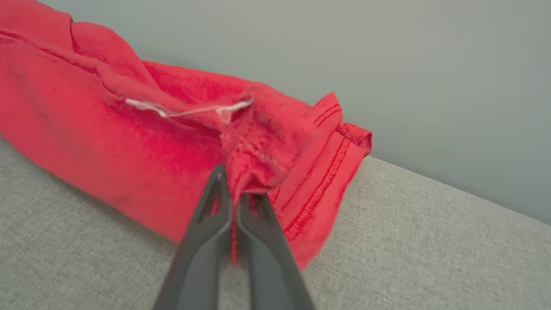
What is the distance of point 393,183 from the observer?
261 mm

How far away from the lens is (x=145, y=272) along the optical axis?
174mm

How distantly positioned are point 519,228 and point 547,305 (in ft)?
0.180

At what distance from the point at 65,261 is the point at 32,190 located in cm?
5.8

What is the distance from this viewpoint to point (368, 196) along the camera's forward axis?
24.6 cm

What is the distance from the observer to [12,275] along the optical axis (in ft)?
0.514

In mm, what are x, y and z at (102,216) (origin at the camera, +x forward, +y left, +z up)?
(188, 106, -38)

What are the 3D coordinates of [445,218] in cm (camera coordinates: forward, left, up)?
(24.8, -11.7, -4.4)

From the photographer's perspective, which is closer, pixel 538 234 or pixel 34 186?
pixel 34 186

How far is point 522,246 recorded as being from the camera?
24.6 cm

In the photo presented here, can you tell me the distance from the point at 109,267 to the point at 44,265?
0.036 meters

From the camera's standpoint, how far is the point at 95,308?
15.7 centimetres

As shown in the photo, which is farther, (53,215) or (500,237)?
(500,237)

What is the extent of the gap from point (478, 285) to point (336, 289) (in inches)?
3.56

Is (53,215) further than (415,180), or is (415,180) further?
(415,180)

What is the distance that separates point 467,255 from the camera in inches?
9.10

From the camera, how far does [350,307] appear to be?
190 millimetres
